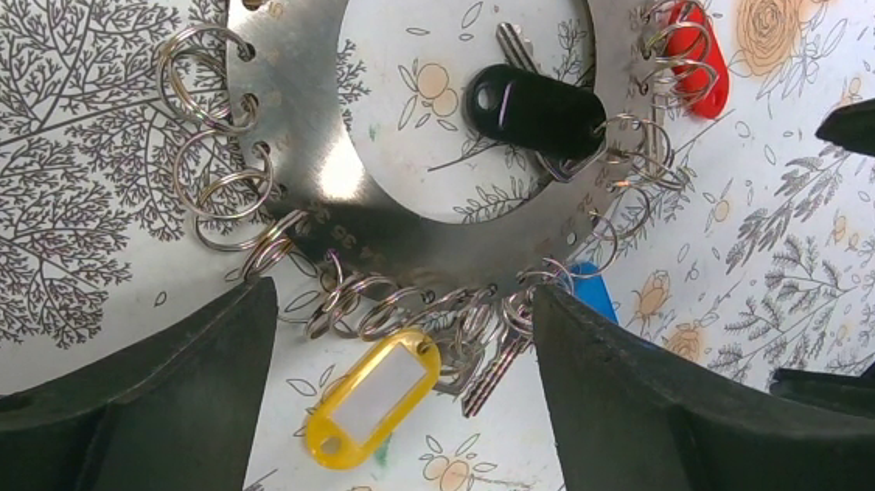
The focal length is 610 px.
Operator: Tapping the red key seen at (687, 42) on its right edge sends it which way, away from the centre or toward the centre of the image?
Robot: Toward the centre.
Operator: After releasing the red key seen at (687, 42), which way in the camera image should the wrist move to get to the yellow tag seen at (397, 373), left or right?
Robot: Left.
Operator: Ranked by vertical place in the image, with rank 1 nearest the top edge, which of the black key seen at (518, 107) or the yellow tag seen at (397, 373) has the higher-numbered rank?
Robot: The yellow tag.
